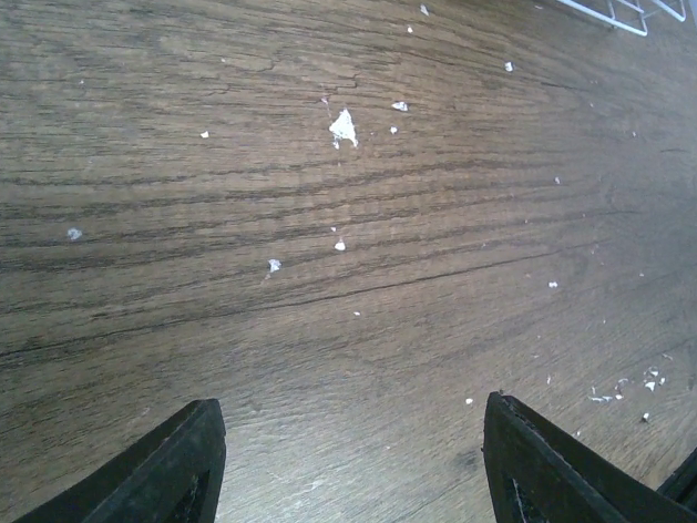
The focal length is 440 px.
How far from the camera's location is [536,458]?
68mm

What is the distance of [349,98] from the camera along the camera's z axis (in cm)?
21.2

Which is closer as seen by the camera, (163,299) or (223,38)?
(163,299)

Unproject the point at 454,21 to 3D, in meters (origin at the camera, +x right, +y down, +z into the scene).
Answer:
(0.067, -0.152, 0.273)

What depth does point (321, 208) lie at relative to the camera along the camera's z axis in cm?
19.1

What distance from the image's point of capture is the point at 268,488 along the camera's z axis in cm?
15.5

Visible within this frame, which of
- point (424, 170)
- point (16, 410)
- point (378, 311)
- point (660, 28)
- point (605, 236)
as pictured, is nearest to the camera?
point (16, 410)

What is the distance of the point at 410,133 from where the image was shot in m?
0.231

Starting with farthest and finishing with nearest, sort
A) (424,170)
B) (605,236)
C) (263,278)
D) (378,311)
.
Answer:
1. (605,236)
2. (424,170)
3. (378,311)
4. (263,278)

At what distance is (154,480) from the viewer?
0.063 meters

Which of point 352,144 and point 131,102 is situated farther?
point 352,144

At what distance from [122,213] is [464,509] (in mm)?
195

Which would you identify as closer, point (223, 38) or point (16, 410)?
point (16, 410)

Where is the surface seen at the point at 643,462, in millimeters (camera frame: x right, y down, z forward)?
(203, 139, 293)

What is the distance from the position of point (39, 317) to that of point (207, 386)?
0.055 metres

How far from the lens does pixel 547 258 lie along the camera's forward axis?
0.913ft

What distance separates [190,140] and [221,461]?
11.8 centimetres

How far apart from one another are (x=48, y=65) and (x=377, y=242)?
0.140m

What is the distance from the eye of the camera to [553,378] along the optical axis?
0.257 meters

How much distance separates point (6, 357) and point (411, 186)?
0.582ft

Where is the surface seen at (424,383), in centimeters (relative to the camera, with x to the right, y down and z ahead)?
(3.6, 5.7, 20.3)

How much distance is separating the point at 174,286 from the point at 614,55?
447 millimetres

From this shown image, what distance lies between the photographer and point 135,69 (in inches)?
6.24
